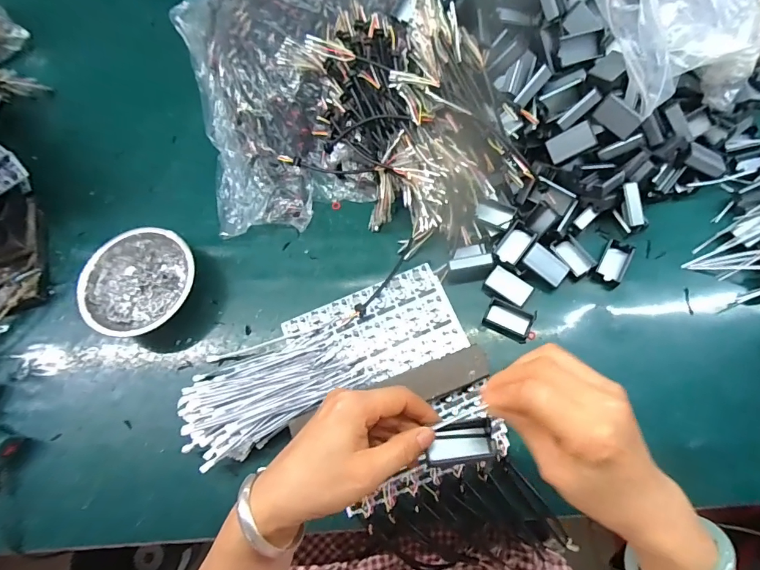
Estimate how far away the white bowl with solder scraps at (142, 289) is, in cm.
50.5
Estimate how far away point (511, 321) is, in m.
0.476
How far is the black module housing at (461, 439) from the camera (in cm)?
32.2
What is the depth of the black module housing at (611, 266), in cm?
49.6
